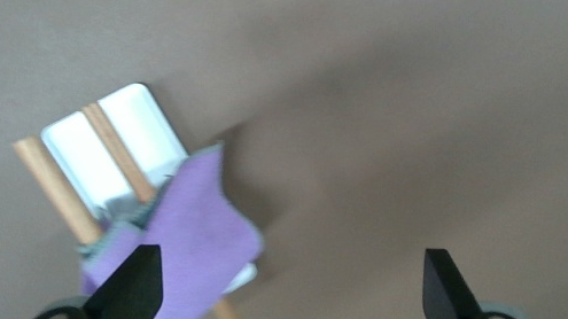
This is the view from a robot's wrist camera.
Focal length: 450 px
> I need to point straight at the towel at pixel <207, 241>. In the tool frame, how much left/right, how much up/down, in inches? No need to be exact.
left 3, then down 3
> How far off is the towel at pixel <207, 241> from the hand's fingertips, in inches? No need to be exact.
9
